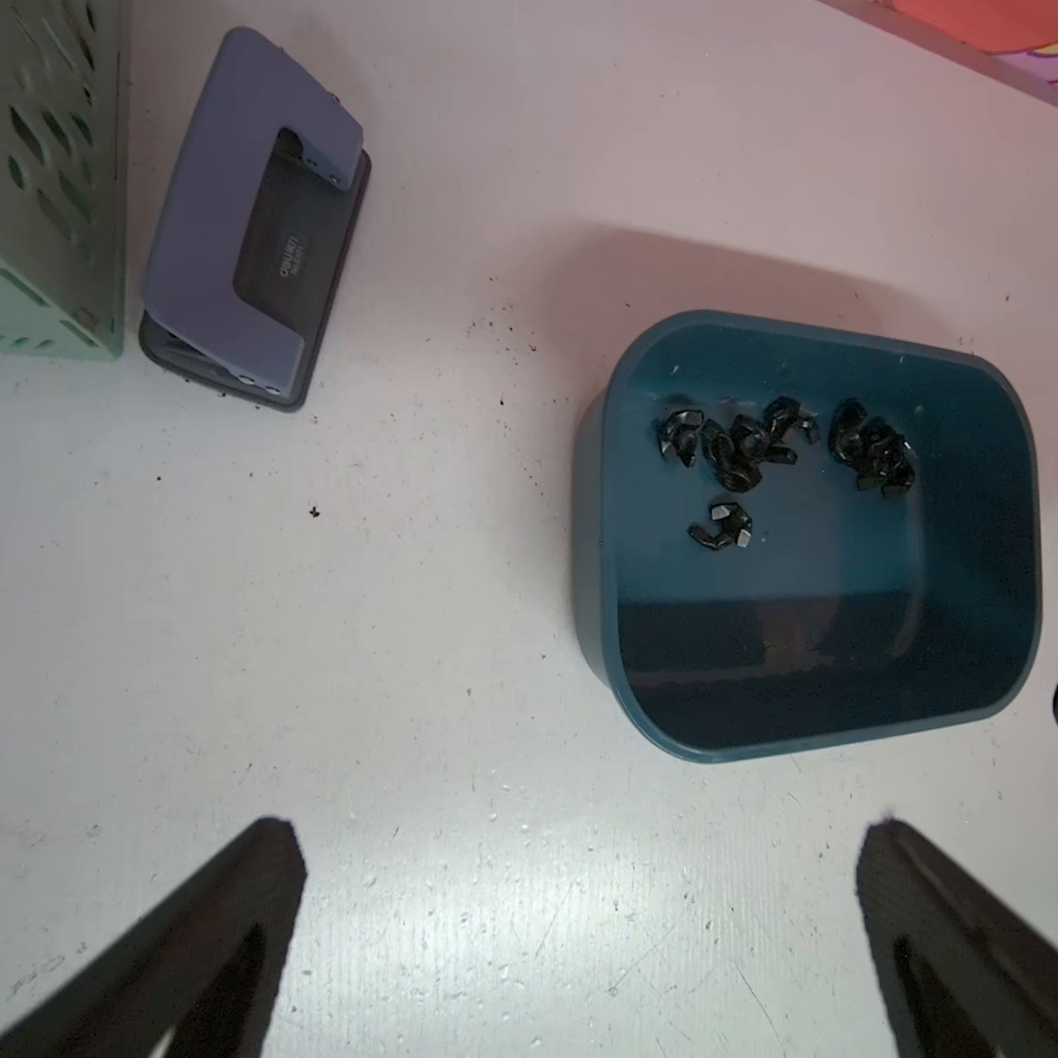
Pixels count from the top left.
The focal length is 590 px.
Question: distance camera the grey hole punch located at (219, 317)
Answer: 189 mm

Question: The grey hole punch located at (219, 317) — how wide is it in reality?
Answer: 68 mm

